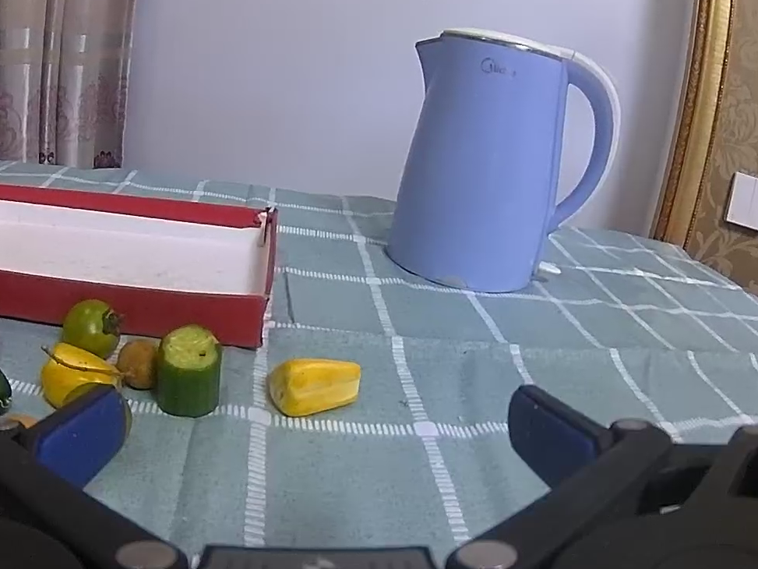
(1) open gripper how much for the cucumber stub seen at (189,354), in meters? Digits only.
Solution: 0.032
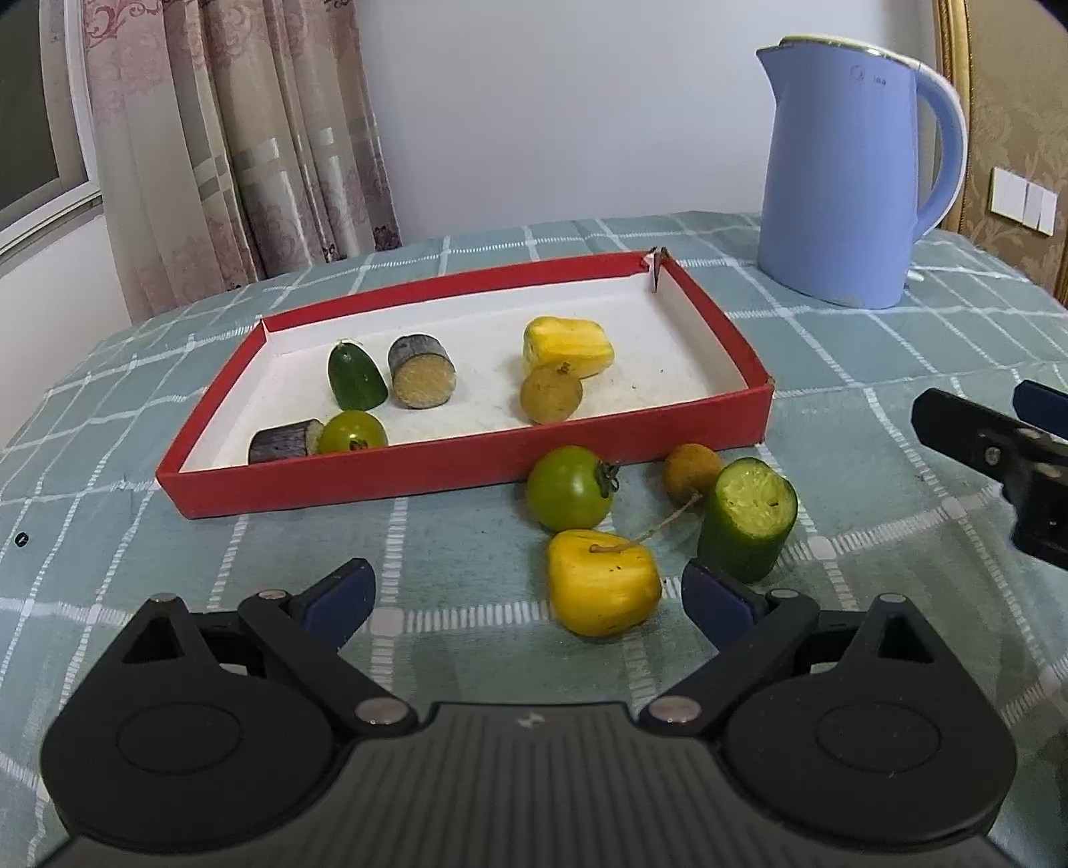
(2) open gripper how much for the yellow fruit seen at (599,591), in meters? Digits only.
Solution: 0.038
